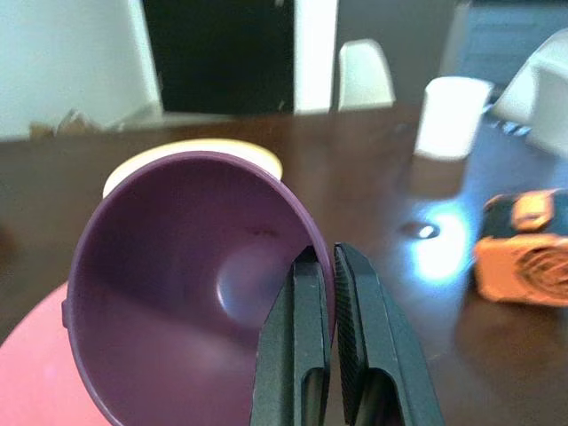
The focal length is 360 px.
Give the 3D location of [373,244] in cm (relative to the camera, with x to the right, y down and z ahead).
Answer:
(8.1, 3.3, 32.8)

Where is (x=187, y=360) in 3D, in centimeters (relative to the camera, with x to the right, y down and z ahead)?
(-3.5, 5.5, 12.8)

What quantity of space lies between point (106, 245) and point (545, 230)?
0.270 metres

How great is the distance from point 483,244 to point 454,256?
0.157 ft

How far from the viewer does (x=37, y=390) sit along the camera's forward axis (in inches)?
8.06

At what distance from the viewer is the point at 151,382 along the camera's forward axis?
4.35 inches

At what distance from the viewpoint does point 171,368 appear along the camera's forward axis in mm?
121

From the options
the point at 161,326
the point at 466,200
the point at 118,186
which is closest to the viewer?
the point at 118,186

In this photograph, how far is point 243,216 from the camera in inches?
5.27

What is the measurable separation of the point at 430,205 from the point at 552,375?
19.9 cm

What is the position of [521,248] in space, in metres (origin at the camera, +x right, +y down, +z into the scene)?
(0.162, 0.028, 0.245)

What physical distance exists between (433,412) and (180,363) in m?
0.092

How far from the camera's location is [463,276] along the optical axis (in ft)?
0.941

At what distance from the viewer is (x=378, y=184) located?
430 millimetres

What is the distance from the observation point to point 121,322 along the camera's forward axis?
0.117m

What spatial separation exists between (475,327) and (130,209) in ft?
0.778

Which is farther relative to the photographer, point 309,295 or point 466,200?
point 466,200

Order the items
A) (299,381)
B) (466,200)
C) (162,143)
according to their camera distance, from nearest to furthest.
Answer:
(299,381), (466,200), (162,143)

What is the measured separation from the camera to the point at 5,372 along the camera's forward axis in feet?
0.684

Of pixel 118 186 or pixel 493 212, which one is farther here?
pixel 493 212

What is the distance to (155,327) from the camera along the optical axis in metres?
0.129

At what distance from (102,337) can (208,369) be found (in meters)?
0.039

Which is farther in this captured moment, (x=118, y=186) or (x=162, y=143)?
(x=162, y=143)
